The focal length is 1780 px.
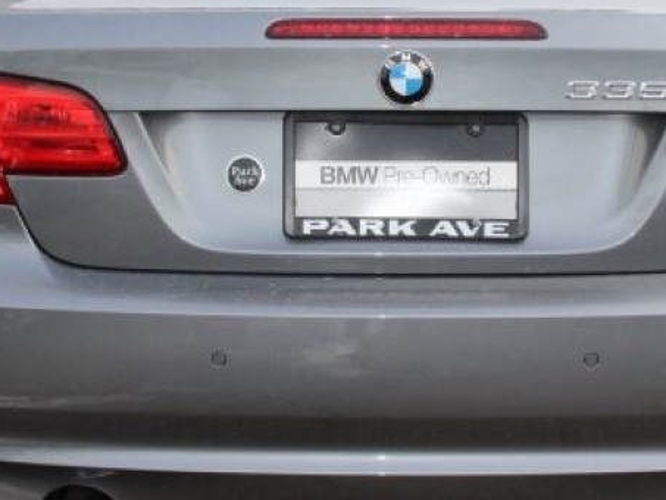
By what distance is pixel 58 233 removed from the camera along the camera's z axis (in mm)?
2745

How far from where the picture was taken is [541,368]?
2.64m

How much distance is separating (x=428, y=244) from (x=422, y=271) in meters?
0.04

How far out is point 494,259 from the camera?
269 cm

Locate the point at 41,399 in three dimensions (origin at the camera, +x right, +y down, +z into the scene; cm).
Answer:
(-44, 22, 272)

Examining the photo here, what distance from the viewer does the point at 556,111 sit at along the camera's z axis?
8.75ft

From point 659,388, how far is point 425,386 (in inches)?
13.7

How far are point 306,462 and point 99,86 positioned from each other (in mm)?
647

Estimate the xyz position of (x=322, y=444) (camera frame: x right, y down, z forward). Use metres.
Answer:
(-0.01, 0.29, 2.68)

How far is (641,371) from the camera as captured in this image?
104 inches

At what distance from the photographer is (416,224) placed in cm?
271

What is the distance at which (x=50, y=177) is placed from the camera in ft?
8.99

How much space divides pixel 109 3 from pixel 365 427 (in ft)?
2.53

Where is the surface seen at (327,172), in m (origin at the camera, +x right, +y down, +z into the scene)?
(-0.01, -0.12, 2.71)

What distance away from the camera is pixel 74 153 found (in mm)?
2728

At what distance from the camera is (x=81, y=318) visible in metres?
2.69

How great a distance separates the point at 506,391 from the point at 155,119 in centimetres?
67

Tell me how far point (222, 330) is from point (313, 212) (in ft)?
0.75
